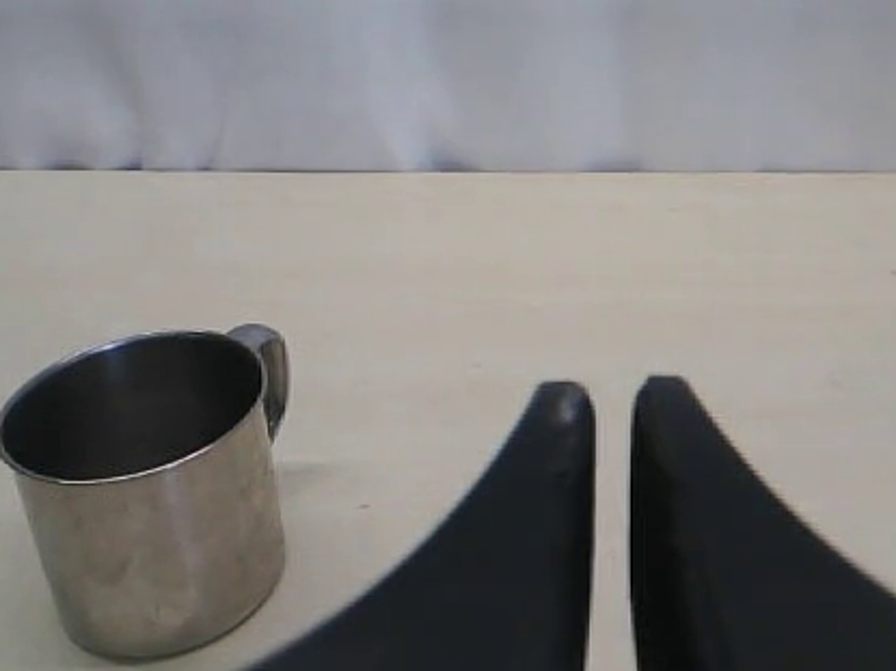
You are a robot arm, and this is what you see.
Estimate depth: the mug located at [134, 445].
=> The mug located at [134, 445] lies at roughly 40.2 cm from the camera.
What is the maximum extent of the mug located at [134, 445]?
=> Physically, the mug located at [134, 445] is about 11.0 cm in length.
